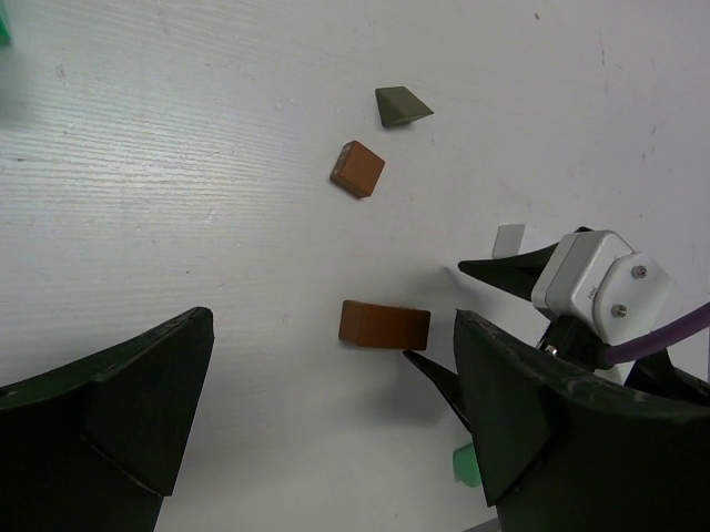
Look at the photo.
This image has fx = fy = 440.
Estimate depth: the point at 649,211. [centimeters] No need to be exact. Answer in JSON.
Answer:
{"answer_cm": 53}
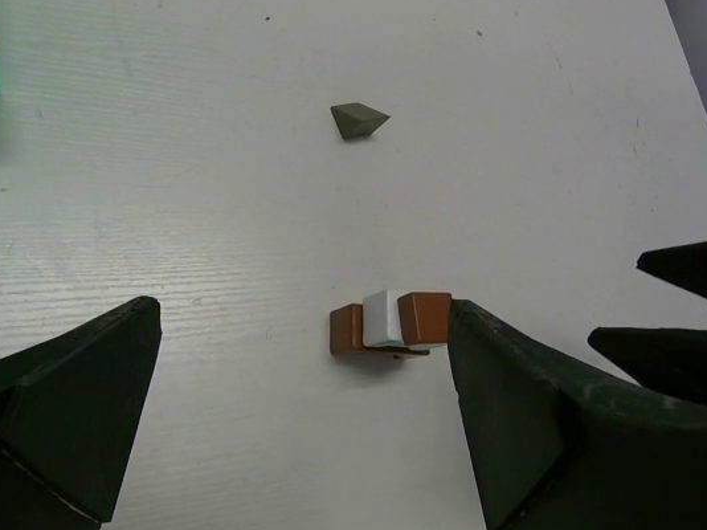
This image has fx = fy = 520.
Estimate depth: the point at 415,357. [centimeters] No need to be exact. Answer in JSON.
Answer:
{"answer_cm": 37}
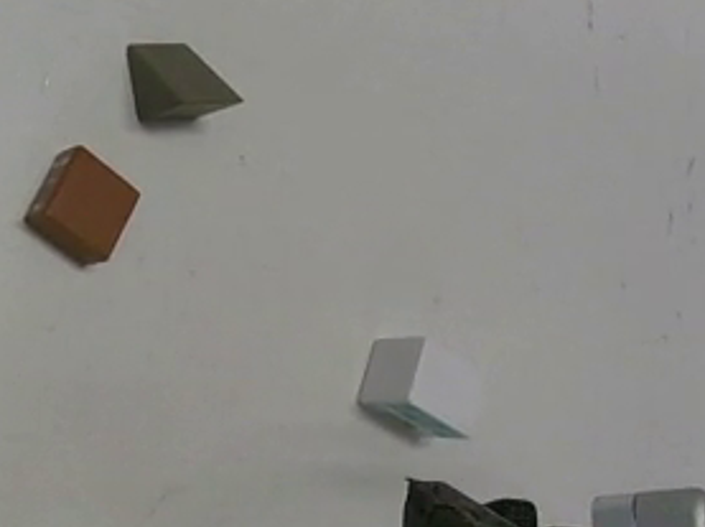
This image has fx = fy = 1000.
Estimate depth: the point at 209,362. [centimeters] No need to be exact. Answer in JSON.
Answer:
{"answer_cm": 39}
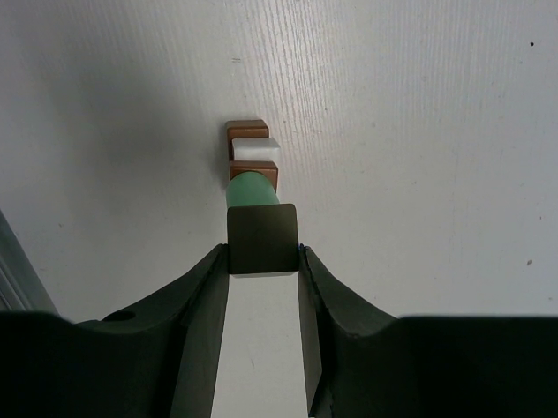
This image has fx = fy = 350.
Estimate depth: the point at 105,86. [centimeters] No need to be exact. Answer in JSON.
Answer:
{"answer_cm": 25}
